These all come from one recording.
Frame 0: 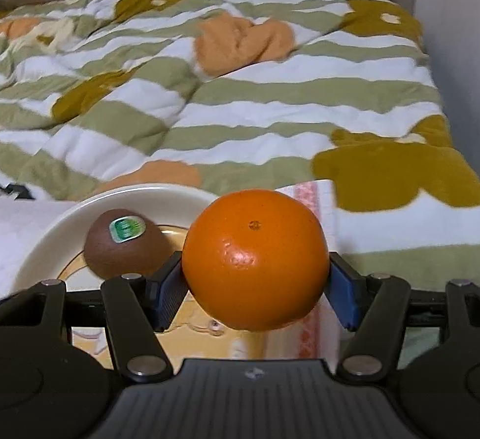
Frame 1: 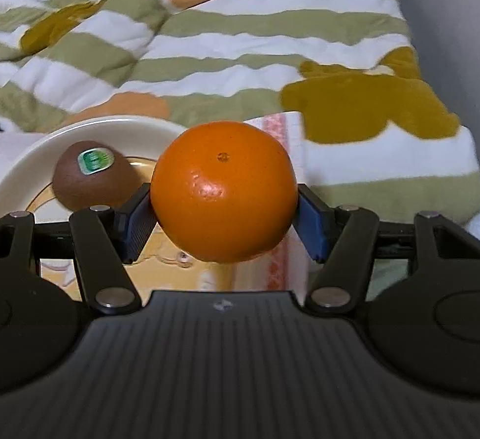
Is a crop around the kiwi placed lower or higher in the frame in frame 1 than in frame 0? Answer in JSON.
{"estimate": "higher"}

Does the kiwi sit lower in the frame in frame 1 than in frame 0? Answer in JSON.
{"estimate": "no"}

